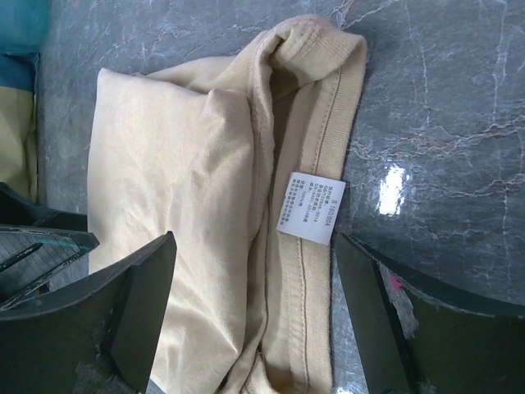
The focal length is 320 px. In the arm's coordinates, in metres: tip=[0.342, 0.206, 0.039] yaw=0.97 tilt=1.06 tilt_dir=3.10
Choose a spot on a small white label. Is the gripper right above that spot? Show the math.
Small white label: pixel (312, 199)
Where the gripper would land: (289, 236)
Gap right in the image ≈ 0.017 m
Gap up in the image ≈ 0.020 m
Image right, in the arm's axes = (cos(yaw), sin(yaw)) = (cos(0.97), sin(0.97)) = (0.565, 0.825)
Image up, in the arm's axes = (-sin(yaw), cos(yaw)) = (-0.825, 0.565)
Move = gap right × image right + gap up × image up = 0.017 × (0.565, 0.825) + 0.020 × (-0.825, 0.565) = (-0.007, 0.025) m
Target = tip + move = (0.342, 0.206) + (-0.007, 0.025) = (0.335, 0.231) m
Distance to move = √((-0.007)² + 0.025²) = 0.026 m
Lined up (within 0.02 m)? 0.026 ≥ 0.02, so no
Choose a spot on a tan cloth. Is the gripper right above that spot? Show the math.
Tan cloth: pixel (199, 141)
Where the gripper would land: (289, 236)
Gap right in the image ≈ -0.033 m
Gap up in the image ≈ 0.049 m
Image right, in the arm's axes = (cos(yaw), sin(yaw)) = (cos(0.97), sin(0.97)) = (0.565, 0.825)
Image up, in the arm's axes = (-sin(yaw), cos(yaw)) = (-0.825, 0.565)
Move = gap right × image right + gap up × image up = -0.033 × (0.565, 0.825) + 0.049 × (-0.825, 0.565) = (-0.059, 0.000) m
Target = tip + move = (0.342, 0.206) + (-0.059, 0.000) = (0.283, 0.206) m
Distance to move = √((-0.059)² + 0.000²) = 0.059 m
Lined up (within 0.02 m)? 0.059 ≥ 0.02, so no
